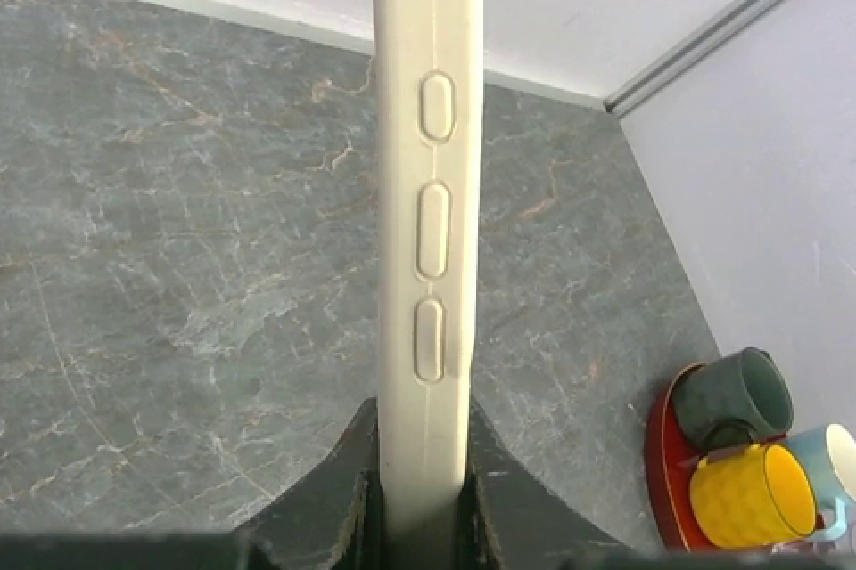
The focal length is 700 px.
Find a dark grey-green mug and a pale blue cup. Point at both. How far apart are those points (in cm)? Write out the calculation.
Dark grey-green mug: at (732, 401), depth ≈ 67.4 cm
Pale blue cup: at (831, 458), depth ≈ 66.7 cm
Offset across the image ≈ 10.9 cm
Depth offset = 67.4 - 66.7 = 0.7 cm
Total distance = √(offset across the image² + depth offset²) = √(10.9² + 0.7²) = 10.9 cm
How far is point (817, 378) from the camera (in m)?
0.822
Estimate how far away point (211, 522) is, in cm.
39.3
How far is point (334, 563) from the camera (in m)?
0.065
